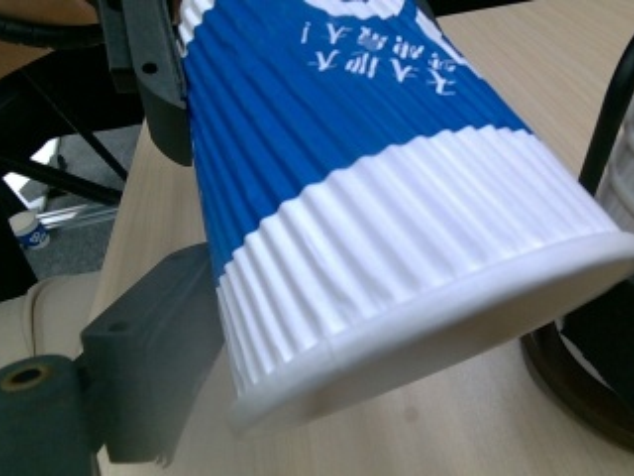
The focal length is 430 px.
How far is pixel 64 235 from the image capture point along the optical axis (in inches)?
51.82

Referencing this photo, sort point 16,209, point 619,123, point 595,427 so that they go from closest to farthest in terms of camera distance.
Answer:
point 619,123 < point 595,427 < point 16,209

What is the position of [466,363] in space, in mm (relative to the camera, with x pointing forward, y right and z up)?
(183, 66, -55)

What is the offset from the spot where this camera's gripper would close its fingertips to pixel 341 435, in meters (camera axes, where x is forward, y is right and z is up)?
(0.061, -0.009, -0.071)

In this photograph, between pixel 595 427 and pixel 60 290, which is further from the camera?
pixel 60 290

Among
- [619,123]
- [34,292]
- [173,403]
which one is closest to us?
[173,403]

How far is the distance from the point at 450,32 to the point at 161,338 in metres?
0.445

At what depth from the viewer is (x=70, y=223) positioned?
134.3 cm

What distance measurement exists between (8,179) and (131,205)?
1.509 meters

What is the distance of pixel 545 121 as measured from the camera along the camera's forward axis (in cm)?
29.7

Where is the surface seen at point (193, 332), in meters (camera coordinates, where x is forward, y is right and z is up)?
(0.075, -0.021, -0.016)

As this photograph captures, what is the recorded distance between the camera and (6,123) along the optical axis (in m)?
0.340

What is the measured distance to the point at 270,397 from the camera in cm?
6.0

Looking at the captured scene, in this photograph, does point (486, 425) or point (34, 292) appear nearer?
point (486, 425)

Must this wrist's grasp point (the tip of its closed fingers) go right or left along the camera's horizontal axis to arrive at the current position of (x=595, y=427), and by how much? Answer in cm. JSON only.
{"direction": "right", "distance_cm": 8.8}

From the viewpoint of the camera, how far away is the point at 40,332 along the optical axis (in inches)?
12.30

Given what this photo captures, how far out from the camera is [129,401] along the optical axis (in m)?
0.063

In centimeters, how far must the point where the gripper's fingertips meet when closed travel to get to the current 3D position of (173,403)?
6.1

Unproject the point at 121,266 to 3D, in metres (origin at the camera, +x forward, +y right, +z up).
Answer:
(0.258, -0.112, -0.017)

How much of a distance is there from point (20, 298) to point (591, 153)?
376mm

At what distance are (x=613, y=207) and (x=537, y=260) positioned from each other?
109 mm

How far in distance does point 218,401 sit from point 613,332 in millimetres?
161

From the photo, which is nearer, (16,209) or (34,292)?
(34,292)

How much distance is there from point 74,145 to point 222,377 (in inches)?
68.77

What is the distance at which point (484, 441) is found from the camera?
16.1 centimetres

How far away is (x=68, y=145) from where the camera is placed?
167.2 cm

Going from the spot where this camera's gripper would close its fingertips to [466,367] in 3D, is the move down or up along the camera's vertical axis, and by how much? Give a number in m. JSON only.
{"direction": "down", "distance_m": 0.048}
